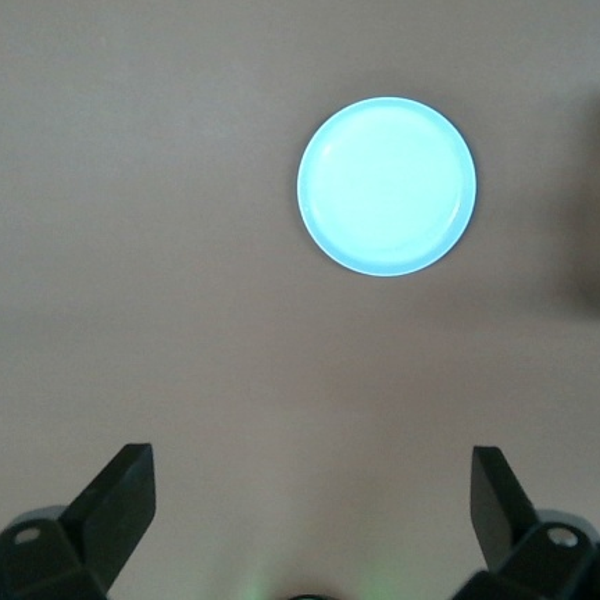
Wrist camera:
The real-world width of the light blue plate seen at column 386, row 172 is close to 18.5 centimeters.
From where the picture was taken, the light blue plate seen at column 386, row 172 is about 57.1 centimeters away.
